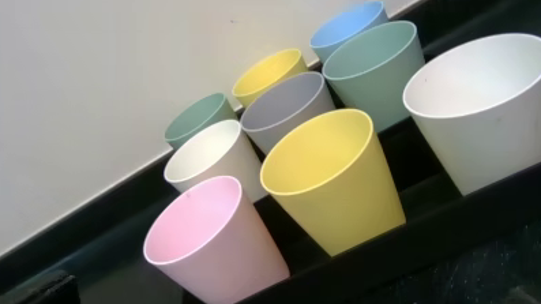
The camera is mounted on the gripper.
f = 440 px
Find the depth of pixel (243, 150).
About 362 mm.

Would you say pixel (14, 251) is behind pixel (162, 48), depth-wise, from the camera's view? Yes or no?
Yes.

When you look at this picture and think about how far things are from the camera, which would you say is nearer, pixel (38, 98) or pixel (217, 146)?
Pixel (217, 146).

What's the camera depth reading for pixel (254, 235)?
About 284 mm.

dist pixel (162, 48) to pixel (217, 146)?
About 154 mm.

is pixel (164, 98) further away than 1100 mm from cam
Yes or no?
No.

